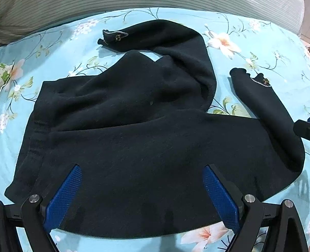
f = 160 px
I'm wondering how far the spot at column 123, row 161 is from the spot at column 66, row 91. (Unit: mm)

166 millimetres

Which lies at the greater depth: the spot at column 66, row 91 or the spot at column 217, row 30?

The spot at column 217, row 30

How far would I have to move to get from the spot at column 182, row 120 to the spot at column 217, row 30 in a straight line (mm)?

352 millimetres

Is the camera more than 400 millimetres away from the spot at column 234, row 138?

Nope

